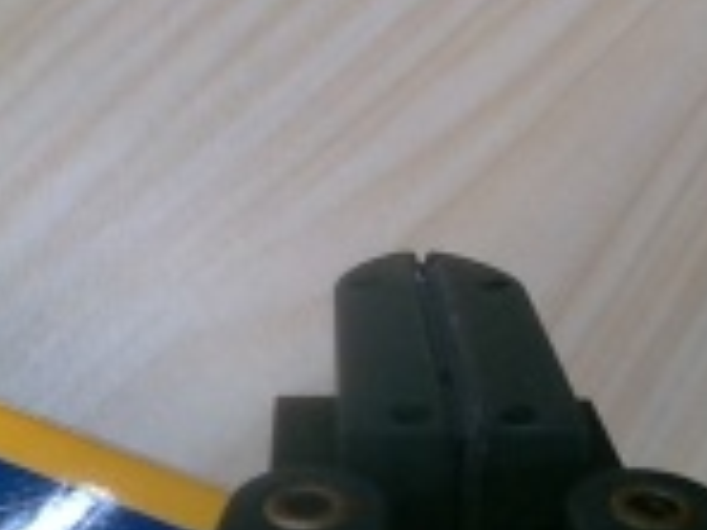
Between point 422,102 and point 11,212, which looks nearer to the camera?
point 11,212

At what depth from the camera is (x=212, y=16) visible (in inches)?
6.91

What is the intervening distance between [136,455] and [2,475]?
0.02m

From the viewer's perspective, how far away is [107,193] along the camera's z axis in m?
0.16

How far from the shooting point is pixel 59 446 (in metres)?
0.14

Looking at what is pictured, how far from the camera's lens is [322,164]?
17.1 cm

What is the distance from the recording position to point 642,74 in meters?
0.20

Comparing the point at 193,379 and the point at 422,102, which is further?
the point at 422,102

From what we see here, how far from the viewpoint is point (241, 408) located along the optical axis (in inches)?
6.00

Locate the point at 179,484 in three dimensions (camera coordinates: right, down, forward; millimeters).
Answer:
(-24, 31, 144)

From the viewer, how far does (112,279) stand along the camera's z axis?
15.4cm

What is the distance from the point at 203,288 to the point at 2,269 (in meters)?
0.03

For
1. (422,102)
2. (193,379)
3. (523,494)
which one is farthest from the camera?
(422,102)

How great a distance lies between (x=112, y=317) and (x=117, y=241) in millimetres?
12

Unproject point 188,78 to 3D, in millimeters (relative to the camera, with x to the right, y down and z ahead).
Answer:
(-27, -31, 170)

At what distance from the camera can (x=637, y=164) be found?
188 mm

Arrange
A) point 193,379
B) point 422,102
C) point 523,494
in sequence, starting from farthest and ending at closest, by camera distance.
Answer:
point 422,102 → point 193,379 → point 523,494

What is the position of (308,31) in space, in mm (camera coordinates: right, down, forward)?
(-8, -40, 179)

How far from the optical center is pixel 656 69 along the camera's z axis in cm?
19.7

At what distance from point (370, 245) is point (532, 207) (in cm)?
3.1

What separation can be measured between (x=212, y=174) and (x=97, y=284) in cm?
2.6

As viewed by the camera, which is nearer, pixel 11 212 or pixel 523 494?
pixel 523 494

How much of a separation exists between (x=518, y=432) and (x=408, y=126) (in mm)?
105
